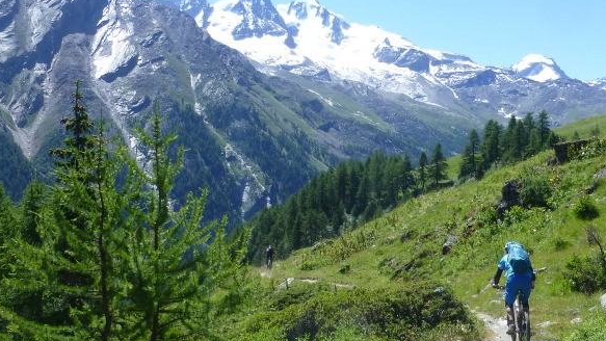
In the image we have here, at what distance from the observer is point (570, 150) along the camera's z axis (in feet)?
96.4

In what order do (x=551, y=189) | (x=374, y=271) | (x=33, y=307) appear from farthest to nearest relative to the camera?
(x=374, y=271)
(x=551, y=189)
(x=33, y=307)

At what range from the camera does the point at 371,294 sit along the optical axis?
15782mm

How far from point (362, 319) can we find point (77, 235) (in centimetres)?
935

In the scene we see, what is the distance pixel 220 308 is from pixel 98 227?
181 cm

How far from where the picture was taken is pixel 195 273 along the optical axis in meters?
6.97

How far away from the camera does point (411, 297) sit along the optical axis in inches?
587

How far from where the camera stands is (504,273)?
43.1ft

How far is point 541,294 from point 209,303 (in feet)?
44.6

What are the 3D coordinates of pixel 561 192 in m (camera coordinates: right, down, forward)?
(12.76, 1.12, 25.01)

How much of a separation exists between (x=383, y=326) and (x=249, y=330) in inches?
173

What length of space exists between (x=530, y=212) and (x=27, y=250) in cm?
2312

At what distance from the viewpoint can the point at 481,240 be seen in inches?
1009

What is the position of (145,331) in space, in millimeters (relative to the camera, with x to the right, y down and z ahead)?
(-1930, 2000, 7006)

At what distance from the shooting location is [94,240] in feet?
22.9

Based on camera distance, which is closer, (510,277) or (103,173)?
(103,173)

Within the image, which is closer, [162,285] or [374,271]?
[162,285]

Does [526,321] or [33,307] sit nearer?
[526,321]

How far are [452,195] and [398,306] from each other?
80.6 feet

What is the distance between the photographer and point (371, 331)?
13776 mm

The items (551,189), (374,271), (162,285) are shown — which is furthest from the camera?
(374,271)

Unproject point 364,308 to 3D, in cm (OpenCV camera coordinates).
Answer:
(175, 384, 1487)

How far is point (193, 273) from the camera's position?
697 cm
